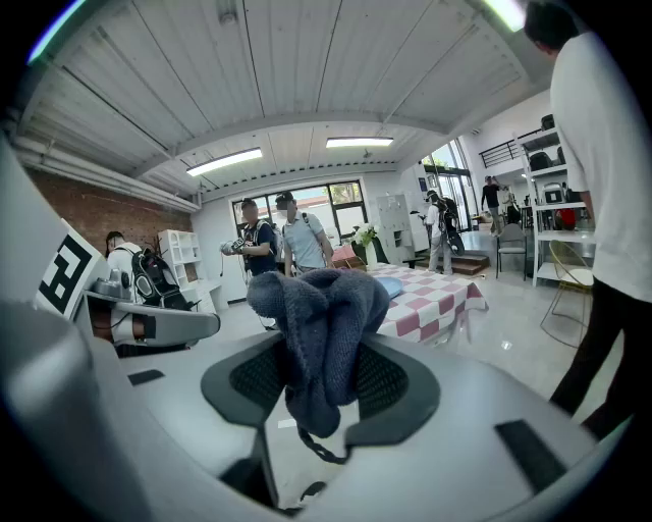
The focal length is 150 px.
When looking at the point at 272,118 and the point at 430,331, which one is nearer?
the point at 430,331

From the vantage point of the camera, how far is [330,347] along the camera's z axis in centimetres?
7.4

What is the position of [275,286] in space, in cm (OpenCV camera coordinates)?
(-2.4, 1.5, 7.6)

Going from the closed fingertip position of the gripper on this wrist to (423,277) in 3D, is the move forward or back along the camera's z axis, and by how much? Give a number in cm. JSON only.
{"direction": "forward", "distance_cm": 57.3}

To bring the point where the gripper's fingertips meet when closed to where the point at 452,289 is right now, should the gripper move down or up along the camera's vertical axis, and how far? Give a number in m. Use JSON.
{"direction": "down", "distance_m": 0.070}

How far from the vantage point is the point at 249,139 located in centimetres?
194.4

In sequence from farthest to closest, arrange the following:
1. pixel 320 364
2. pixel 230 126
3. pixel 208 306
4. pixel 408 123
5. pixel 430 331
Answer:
pixel 208 306, pixel 408 123, pixel 230 126, pixel 430 331, pixel 320 364

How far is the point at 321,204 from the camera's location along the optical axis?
3.939 m

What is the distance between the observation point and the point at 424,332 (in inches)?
16.98

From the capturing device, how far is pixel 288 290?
7.4cm

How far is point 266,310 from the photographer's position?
73mm

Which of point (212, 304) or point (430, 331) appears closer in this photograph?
point (430, 331)

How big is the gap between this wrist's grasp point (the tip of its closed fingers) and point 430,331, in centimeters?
53.8

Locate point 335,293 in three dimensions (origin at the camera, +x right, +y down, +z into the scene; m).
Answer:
(0.006, 0.019, 0.078)

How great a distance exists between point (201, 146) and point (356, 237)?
2.395 metres

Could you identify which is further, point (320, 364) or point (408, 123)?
point (408, 123)

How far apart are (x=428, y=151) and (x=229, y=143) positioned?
393.1cm

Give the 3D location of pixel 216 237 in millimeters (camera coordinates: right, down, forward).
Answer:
(-2636, -494, 3333)

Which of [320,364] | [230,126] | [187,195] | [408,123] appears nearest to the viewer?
[320,364]

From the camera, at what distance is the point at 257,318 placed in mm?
2546

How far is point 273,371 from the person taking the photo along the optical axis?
0.071m

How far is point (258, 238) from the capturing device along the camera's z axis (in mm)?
1399

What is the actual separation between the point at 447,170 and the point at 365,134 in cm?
350.1

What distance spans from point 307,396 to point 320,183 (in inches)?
167.07

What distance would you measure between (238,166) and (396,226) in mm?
3844

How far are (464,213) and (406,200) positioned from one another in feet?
7.209

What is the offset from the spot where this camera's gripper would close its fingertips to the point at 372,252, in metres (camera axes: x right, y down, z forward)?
(0.357, -0.088, 0.974)
